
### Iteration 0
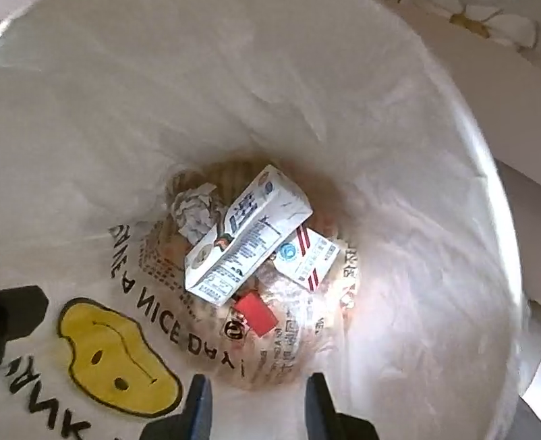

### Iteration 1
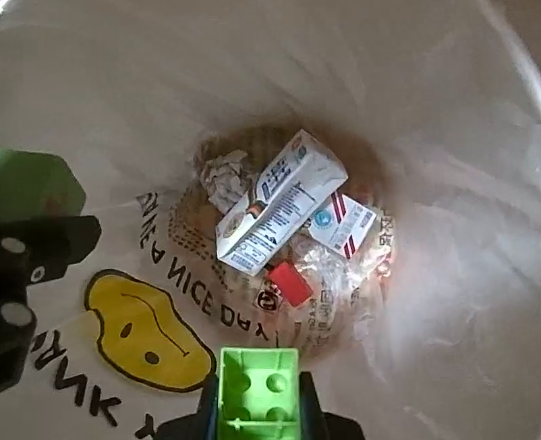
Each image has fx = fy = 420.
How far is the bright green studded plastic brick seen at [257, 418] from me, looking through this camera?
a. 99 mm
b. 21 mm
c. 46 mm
a
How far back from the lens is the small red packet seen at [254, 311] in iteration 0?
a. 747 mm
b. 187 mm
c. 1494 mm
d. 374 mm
d
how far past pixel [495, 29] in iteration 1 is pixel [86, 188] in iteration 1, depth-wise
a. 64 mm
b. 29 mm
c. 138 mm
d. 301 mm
c
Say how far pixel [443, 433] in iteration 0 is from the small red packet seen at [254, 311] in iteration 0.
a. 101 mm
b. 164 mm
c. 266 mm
c
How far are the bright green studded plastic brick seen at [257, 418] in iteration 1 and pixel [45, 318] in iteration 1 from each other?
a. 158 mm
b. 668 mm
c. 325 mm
a
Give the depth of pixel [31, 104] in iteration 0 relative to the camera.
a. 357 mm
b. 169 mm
b
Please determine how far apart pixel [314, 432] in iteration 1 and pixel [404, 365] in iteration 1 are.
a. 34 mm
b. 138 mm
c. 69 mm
b
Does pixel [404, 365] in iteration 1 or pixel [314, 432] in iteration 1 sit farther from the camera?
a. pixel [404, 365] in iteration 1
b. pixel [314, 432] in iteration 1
a
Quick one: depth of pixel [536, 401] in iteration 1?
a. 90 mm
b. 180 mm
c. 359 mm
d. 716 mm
a
